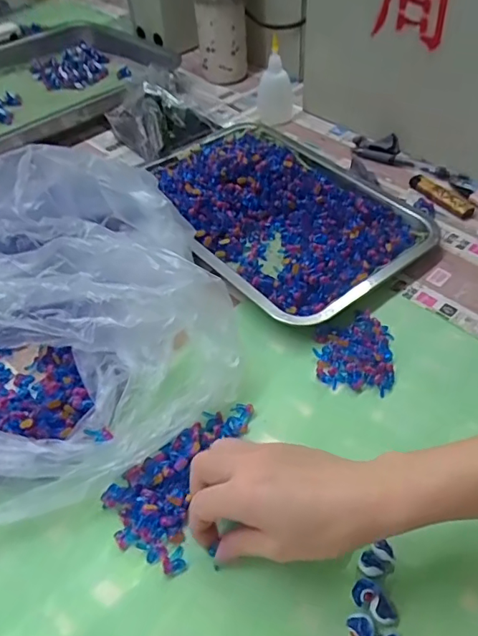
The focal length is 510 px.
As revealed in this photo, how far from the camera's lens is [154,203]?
0.41m

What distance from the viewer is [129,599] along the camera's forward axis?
1.013 ft

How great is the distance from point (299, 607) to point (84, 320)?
0.21 m

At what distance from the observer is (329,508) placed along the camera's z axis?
0.27 meters

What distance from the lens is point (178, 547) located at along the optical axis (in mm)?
327

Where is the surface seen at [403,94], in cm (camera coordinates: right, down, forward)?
(28.0, -37.8, 86.8)

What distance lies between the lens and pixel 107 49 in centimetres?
88.3

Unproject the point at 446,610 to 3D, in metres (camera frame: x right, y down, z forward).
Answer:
(0.122, 0.173, 0.289)

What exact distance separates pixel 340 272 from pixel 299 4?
0.48 metres

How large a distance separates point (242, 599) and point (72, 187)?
1.127ft

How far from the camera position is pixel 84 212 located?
45.2 centimetres

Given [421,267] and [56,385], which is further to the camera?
[421,267]

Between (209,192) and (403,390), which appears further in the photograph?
(209,192)

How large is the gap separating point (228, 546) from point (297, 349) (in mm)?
178

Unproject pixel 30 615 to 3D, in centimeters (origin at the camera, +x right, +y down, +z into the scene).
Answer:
(-12.4, 17.9, 30.7)

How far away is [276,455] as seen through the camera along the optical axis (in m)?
0.30

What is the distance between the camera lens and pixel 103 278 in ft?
1.21

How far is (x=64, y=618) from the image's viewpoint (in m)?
0.30

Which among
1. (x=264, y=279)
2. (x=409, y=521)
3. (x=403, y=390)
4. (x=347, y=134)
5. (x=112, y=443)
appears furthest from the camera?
(x=347, y=134)

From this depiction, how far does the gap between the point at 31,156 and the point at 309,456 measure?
0.33 m

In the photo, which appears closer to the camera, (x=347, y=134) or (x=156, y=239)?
(x=156, y=239)

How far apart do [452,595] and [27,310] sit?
0.31m

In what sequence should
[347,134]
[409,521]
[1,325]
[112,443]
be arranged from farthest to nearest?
1. [347,134]
2. [112,443]
3. [1,325]
4. [409,521]
